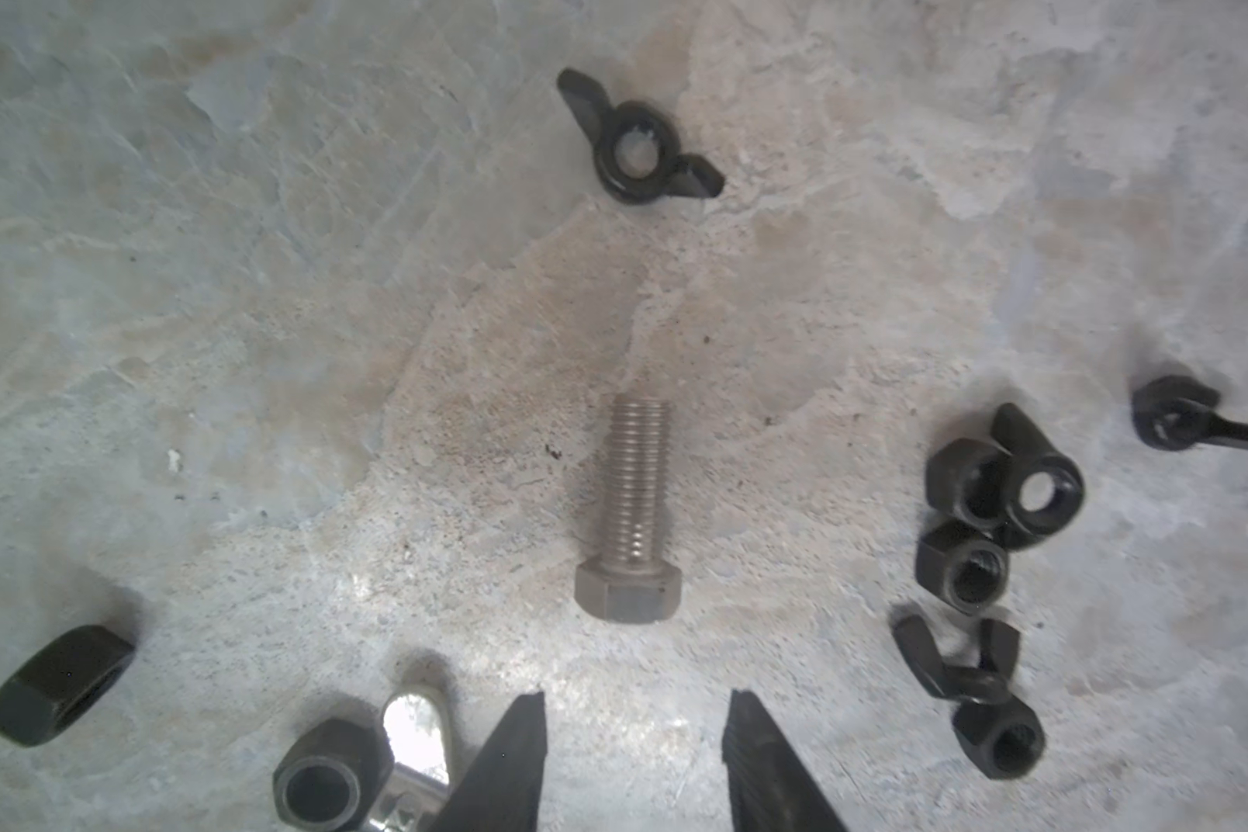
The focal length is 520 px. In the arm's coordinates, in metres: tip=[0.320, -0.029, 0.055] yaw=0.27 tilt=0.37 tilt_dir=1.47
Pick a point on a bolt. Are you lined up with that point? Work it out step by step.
Bolt: at (628, 587)
Spot straight below the gripper: (612, 609)
Gap right in the picture ≈ 0.004 m
Gap up in the picture ≈ 0.005 m
Picture right, in the arm's axes = (cos(yaw), sin(yaw)) = (cos(0.27), sin(0.27)) = (0.964, 0.267)
Picture up, in the arm's axes = (-sin(yaw), cos(yaw)) = (-0.267, 0.964)
Move = gap right × picture right + gap up × picture up = 0.004 × (0.964, 0.267) + 0.005 × (-0.267, 0.964) = (0.003, 0.006) m
Target = tip + move = (0.320, -0.029) + (0.003, 0.006) = (0.323, -0.023) m
Length of the move = √(0.003² + 0.006²) = 0.007 m
Lined up (within 0.02 m)? 0.007 < 0.02, so yes
